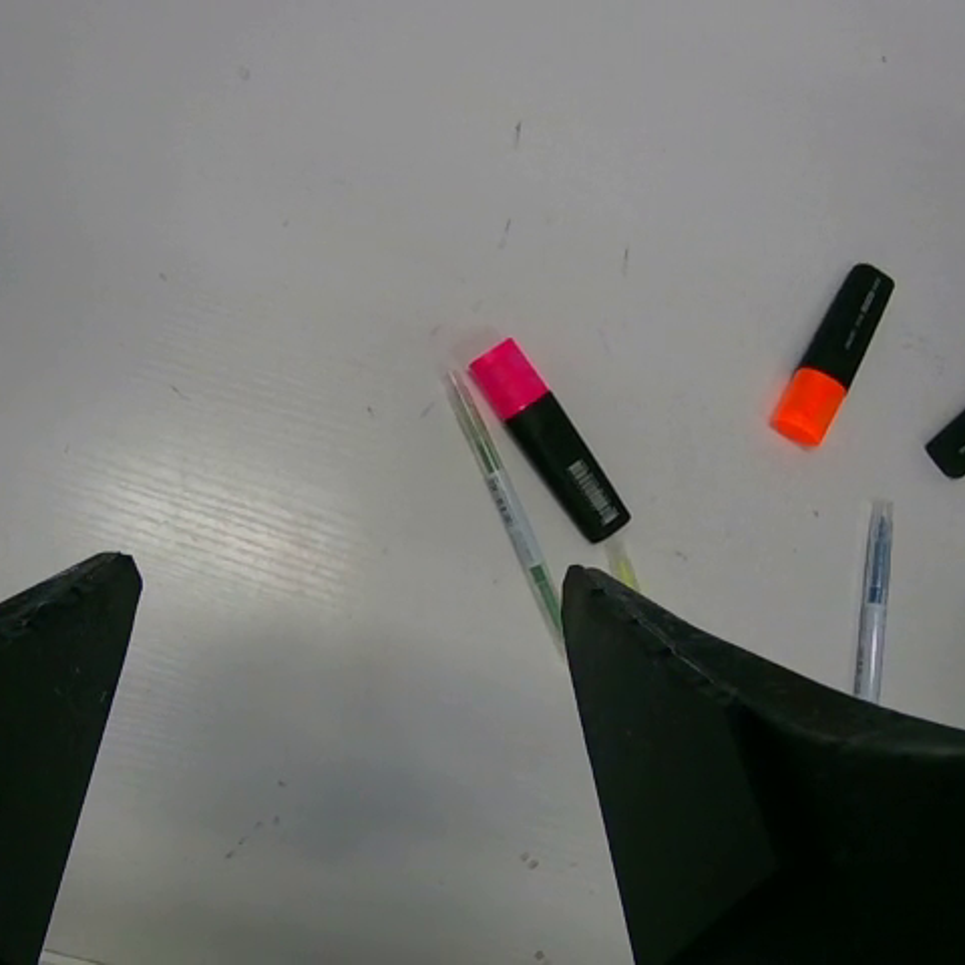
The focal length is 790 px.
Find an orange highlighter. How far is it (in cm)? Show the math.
Location: (821, 382)
Opposite edges: (810, 342), (856, 366)
Span in pixels = √((856 − 810)² + (366 − 342)²) = 52 px
Real span ≈ 2.6 cm
Depth = focal length × real span ÷ span in pixels = 790 × 2.6 ÷ 52 = 39.5 cm
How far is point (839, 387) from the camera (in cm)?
39.1
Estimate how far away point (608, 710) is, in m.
0.12
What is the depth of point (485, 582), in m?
0.37
